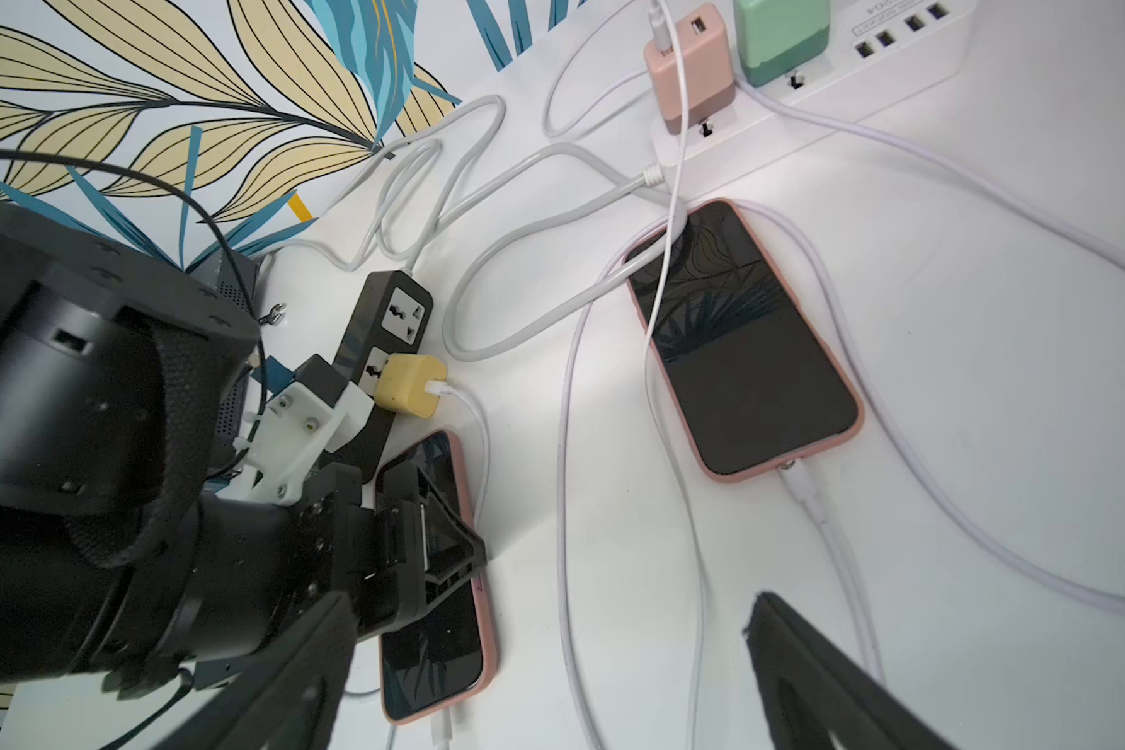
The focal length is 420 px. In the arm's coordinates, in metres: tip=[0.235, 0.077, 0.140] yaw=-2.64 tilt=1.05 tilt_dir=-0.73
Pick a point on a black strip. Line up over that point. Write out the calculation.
Black strip: pixel (392, 328)
Where the gripper would land: (691, 620)
Offset right in the picture ~ -0.195 m
Offset up in the picture ~ 0.187 m
Picture right, in the arm's axes = (cos(yaw), sin(yaw)) = (cos(-2.64), sin(-2.64)) = (-0.877, -0.481)
Picture up, in the arm's axes = (-sin(yaw), cos(yaw)) = (0.481, -0.877)
Move = offset right * picture right + offset up * picture up = -0.195 * (-0.877, -0.481) + 0.187 * (0.481, -0.877) = (0.261, -0.070) m
New position = tip + move = (0.235, 0.077) + (0.261, -0.070) = (0.496, 0.007) m
Length of the move = sqrt(0.261**2 + (-0.070)**2) = 0.270 m
Lined up to begin with (within 0.02 m)? 0.270 >= 0.02, so no
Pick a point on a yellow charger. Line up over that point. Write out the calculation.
Yellow charger: pixel (409, 386)
Where the gripper would land: (691, 620)
Offset right in the picture ~ -0.172 m
Offset up in the picture ~ 0.136 m
Picture right, in the arm's axes = (cos(yaw), sin(yaw)) = (cos(-2.64), sin(-2.64)) = (-0.877, -0.481)
Picture up, in the arm's axes = (-sin(yaw), cos(yaw)) = (0.481, -0.877)
Move = offset right * picture right + offset up * picture up = -0.172 * (-0.877, -0.481) + 0.136 * (0.481, -0.877) = (0.216, -0.037) m
New position = tip + move = (0.235, 0.077) + (0.216, -0.037) = (0.451, 0.040) m
Length of the move = sqrt(0.216**2 + (-0.037)**2) = 0.219 m
Lined up to begin with (within 0.02 m)? 0.219 >= 0.02, so no
